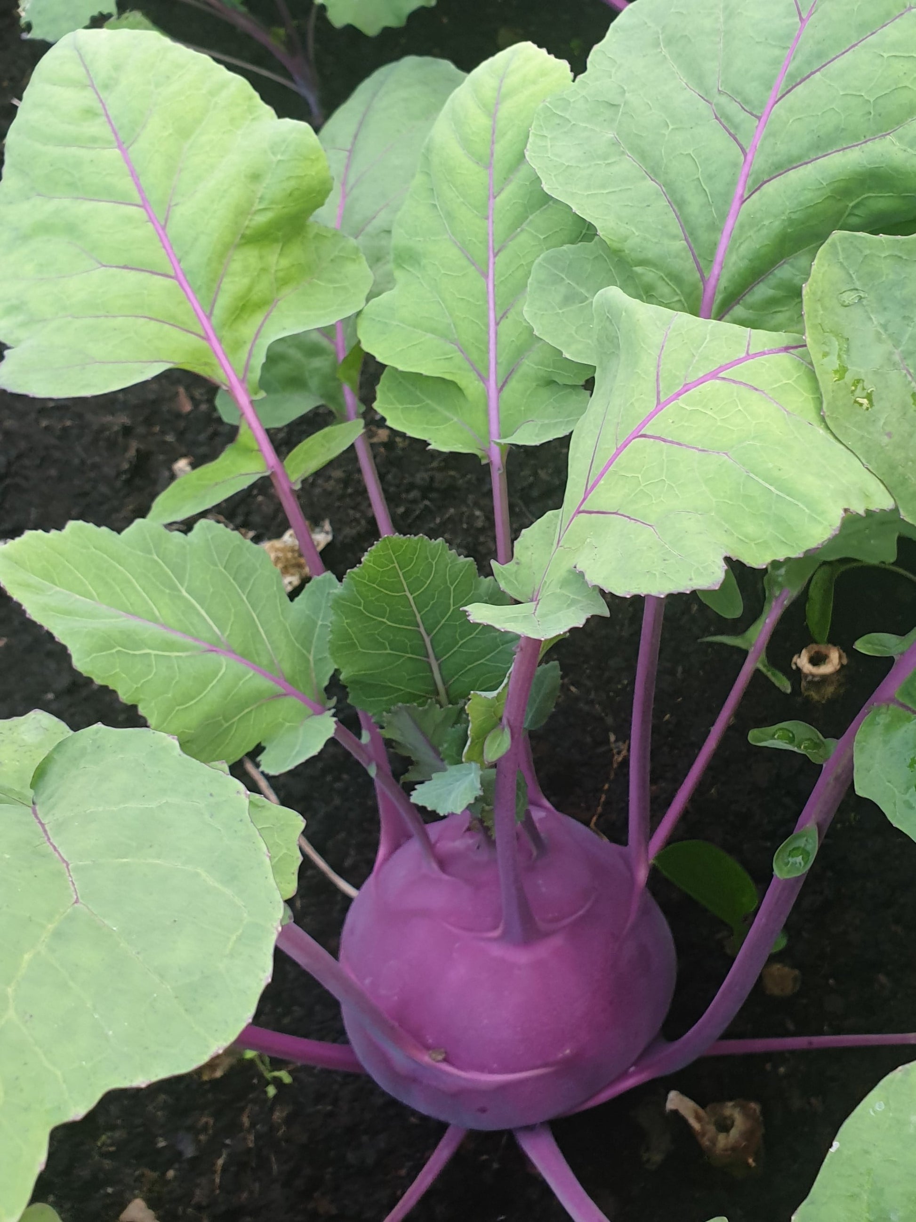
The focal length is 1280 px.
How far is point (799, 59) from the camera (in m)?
0.24
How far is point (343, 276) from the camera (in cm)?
28.4
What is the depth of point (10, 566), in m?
0.25
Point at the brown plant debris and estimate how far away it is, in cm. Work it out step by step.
Position in the image: (723, 1130)
Opposite edges: (668, 1093), (759, 1155)
Apparent span = sqrt((759 - 668)^2 + (1155 - 1093)^2) = 110 px
True span ≈ 2.9 cm
Distance from the camera = focal length * true span / apparent span = 1280 * 2.9 / 110 = 33.7 cm
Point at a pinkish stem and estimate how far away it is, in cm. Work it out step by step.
Position in the image: (644, 737)
Opposite edges: (637, 891), (651, 598)
Apparent span = sqrt((651 - 637)^2 + (891 - 598)^2) = 293 px
True span ≈ 6.8 cm
Distance from the camera = focal length * true span / apparent span = 1280 * 6.8 / 293 = 29.7 cm
